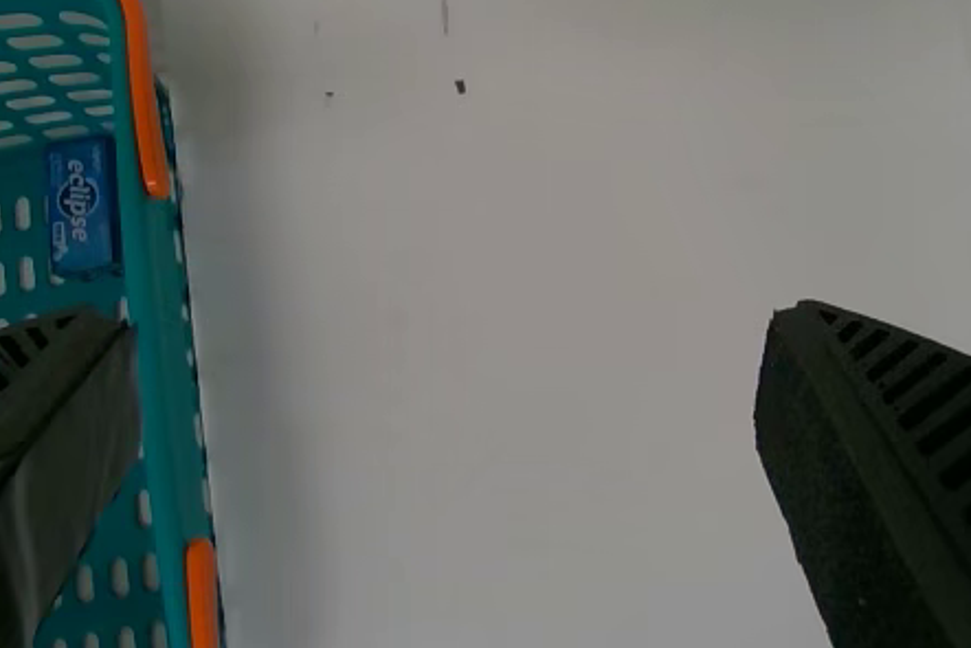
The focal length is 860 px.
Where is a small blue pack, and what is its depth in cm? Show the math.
Location: (84, 242)
Endpoints: (78, 140), (86, 278)
Apparent size = sqrt((86 - 78)^2 + (278 - 140)^2) = 138 px
Real size: about 8.1 cm
Depth = focal length * real size / apparent size = 860 * 8.1 / 138 = 50.5 cm
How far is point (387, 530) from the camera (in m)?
0.347
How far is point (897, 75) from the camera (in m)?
0.379
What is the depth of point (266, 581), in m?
0.344
